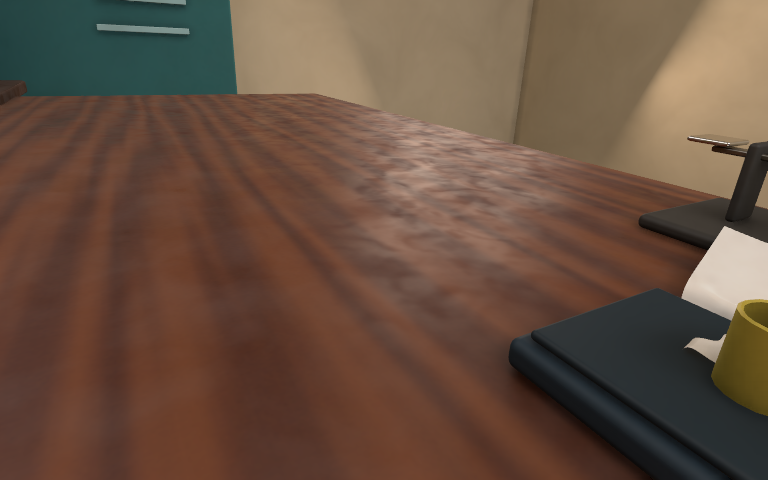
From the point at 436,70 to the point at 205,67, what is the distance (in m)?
1.403

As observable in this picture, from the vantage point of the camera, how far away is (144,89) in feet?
5.148

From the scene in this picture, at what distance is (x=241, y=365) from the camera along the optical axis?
0.192 m

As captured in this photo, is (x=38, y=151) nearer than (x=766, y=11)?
Yes

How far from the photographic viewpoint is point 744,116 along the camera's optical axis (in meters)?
1.936

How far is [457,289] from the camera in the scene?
0.260m

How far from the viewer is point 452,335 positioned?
0.714 feet

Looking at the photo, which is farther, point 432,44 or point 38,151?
point 432,44

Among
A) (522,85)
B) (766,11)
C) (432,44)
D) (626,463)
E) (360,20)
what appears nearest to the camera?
(626,463)

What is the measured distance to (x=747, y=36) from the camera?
74.16 inches

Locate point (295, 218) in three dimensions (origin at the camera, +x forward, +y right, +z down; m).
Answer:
(0.358, -0.069, -0.017)

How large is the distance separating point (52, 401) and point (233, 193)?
0.264 metres

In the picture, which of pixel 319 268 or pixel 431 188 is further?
pixel 431 188

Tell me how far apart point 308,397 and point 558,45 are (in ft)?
9.716

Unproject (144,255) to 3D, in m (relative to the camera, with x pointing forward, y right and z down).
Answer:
(0.287, -0.150, 0.010)

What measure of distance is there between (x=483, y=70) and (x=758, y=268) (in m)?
2.746

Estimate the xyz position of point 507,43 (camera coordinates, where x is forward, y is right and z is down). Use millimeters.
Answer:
(2796, 753, -1198)

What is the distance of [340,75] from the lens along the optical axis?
2.353 metres

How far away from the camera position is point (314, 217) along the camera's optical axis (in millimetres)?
362

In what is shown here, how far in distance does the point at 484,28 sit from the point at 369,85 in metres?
0.813

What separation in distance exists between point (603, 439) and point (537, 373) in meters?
0.031

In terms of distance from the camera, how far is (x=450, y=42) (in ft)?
8.530

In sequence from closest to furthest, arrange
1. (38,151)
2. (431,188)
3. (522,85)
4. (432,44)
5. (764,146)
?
(764,146) < (431,188) < (38,151) < (432,44) < (522,85)
